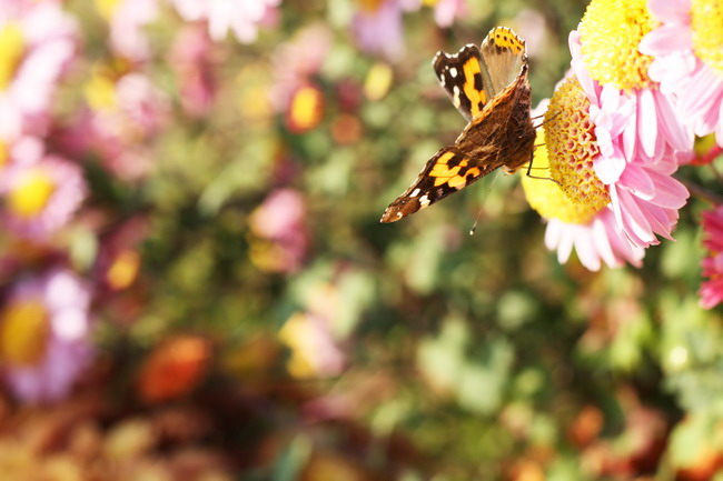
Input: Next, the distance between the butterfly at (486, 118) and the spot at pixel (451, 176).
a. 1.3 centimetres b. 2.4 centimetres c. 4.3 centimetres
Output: a. 1.3 centimetres
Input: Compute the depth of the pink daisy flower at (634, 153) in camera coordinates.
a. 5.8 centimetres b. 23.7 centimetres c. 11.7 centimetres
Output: b. 23.7 centimetres
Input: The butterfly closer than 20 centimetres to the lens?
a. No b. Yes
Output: a. No
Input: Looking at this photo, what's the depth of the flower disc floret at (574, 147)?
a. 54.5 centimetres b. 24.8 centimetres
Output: b. 24.8 centimetres
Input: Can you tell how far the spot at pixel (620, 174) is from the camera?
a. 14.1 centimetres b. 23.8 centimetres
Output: b. 23.8 centimetres
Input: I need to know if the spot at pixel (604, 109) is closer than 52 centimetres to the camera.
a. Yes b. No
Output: a. Yes
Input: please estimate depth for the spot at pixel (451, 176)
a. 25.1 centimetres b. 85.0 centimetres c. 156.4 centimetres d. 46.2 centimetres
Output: a. 25.1 centimetres
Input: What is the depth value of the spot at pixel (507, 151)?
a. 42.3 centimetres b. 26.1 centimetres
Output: b. 26.1 centimetres
